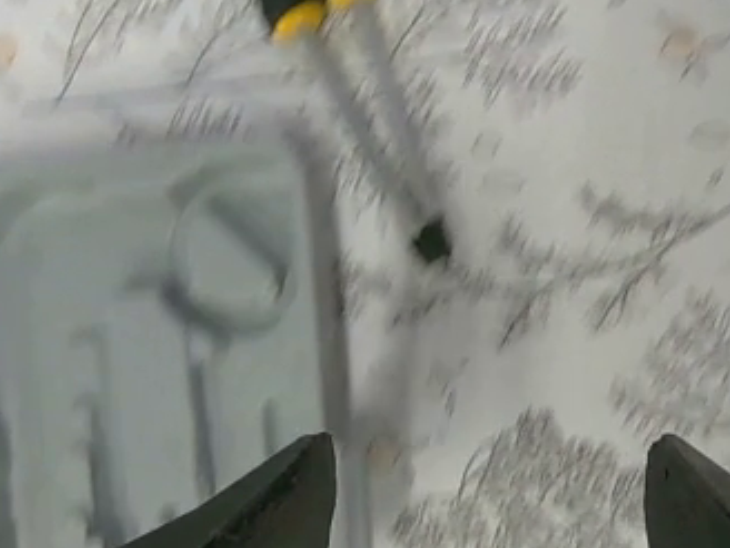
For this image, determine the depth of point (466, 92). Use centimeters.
23.9cm
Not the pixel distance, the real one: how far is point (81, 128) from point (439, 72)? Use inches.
4.4in
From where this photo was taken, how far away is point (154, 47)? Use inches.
10.7in
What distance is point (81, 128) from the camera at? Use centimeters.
28.1cm
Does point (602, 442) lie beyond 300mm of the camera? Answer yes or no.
no
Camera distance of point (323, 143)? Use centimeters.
25.4cm
